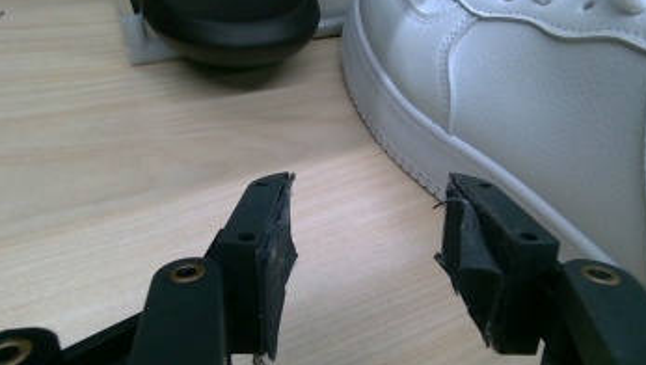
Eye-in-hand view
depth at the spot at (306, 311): 13.8 centimeters
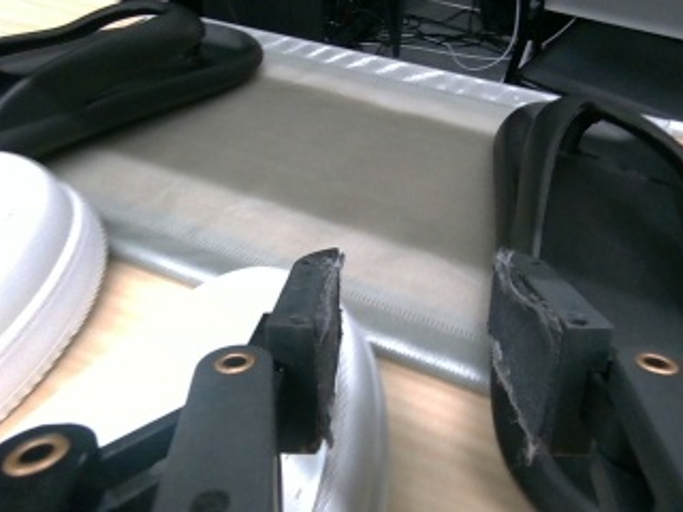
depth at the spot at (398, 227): 25.3 centimeters
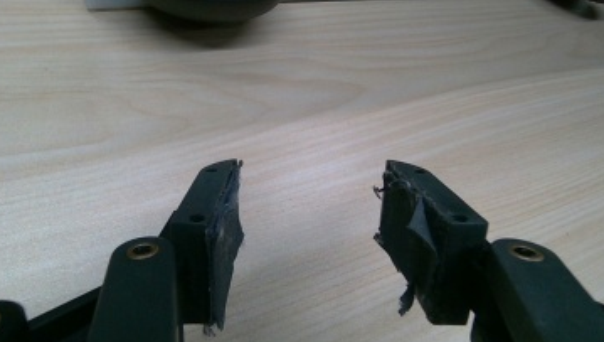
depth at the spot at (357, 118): 18.1 centimeters
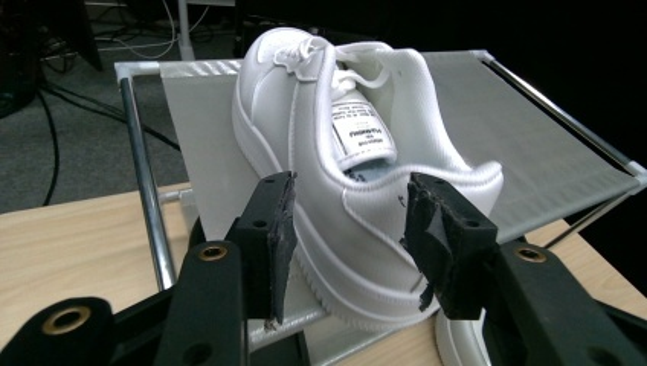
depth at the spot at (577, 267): 50.2 centimeters
